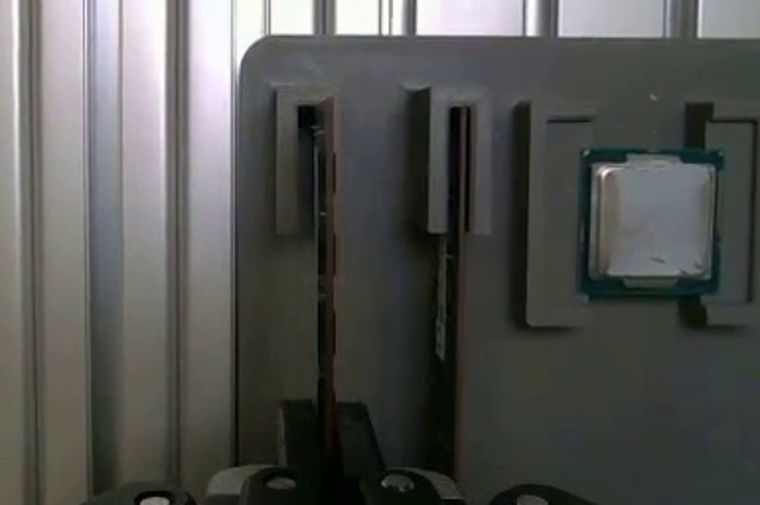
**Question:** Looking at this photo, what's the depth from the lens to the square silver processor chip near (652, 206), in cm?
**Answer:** Looks like 19.3 centimeters.

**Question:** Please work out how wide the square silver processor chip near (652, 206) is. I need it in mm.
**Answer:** 32 millimeters

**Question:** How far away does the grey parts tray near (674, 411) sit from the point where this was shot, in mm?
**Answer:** It's about 207 millimeters away.

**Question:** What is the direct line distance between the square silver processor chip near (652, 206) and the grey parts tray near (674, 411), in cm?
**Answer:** 5.9 centimeters or so.

